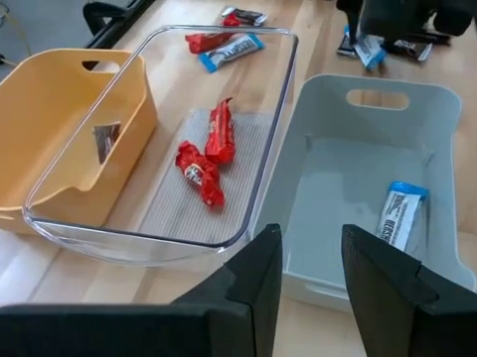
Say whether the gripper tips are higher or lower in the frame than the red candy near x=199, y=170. The gripper tips are lower in the frame.
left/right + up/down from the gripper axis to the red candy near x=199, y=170 Move 9.3 centimeters left and 4.2 centimeters down.
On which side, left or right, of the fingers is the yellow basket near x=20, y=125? Left, I think.
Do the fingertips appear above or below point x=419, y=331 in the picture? The fingertips appear above point x=419, y=331 in the picture.
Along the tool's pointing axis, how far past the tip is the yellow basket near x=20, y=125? About 24.7 centimeters.
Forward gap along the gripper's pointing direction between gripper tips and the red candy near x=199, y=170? About 20.2 centimeters, forward only.
